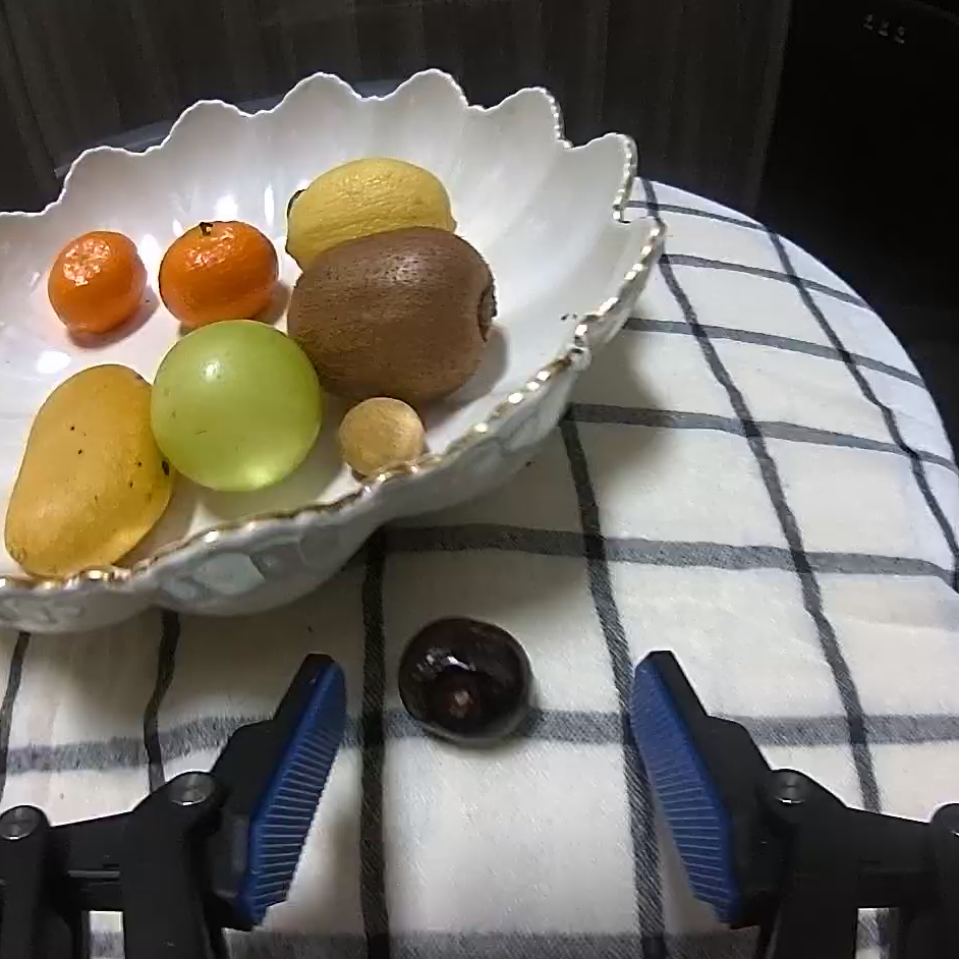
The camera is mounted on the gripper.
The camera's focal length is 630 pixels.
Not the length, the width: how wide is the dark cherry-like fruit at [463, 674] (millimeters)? Around 28 millimetres
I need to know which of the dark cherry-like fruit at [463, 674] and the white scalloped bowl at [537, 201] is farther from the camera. The white scalloped bowl
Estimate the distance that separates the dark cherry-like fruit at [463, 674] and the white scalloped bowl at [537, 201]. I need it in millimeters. Around 174 millimetres
